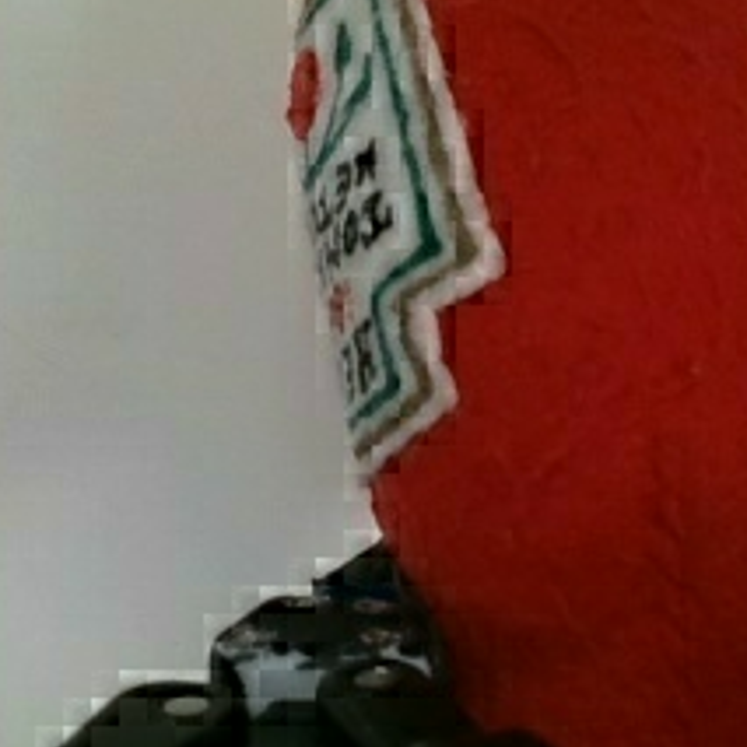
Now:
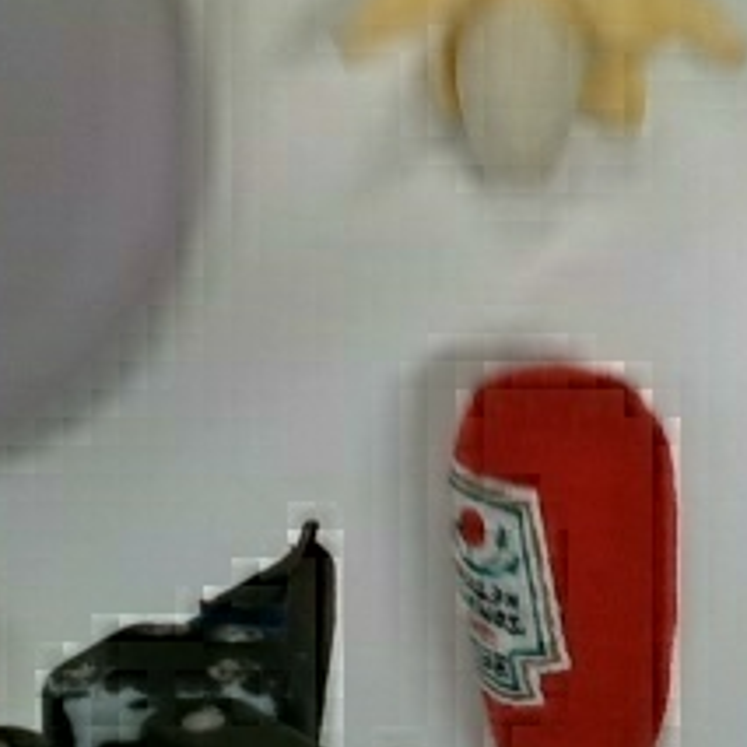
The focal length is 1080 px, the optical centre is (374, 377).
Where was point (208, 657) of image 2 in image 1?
on the gripper
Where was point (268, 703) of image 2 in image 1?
on the gripper
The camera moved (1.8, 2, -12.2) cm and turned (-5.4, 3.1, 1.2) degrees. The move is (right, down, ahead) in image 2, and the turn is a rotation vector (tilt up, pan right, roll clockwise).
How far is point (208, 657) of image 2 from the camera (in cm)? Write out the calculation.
Same point in image 1: it moves with the camera, so can't triangulate
Estimated depth ≈ 11.5 cm
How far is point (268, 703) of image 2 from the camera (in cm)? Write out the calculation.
Same point in image 1: it moves with the camera, so can't triangulate
Estimated depth ≈ 10.8 cm
